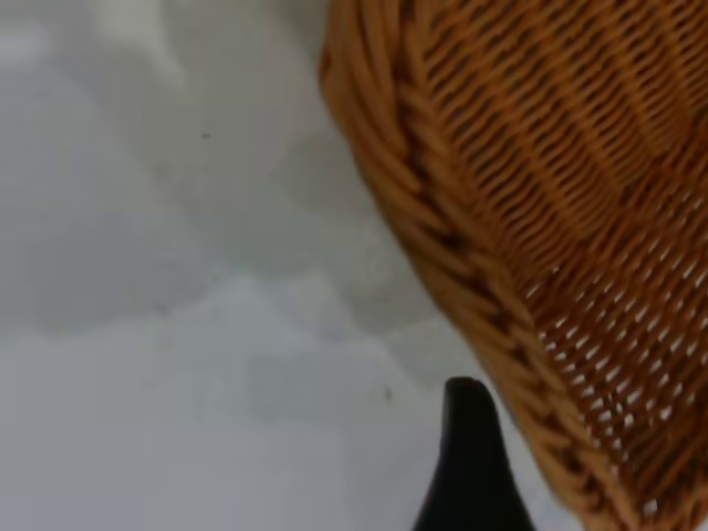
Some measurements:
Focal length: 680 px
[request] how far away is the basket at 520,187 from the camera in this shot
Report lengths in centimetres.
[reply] 25.0
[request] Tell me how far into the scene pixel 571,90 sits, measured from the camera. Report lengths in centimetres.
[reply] 24.4
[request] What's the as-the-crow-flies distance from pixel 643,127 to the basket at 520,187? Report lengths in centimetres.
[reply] 5.9
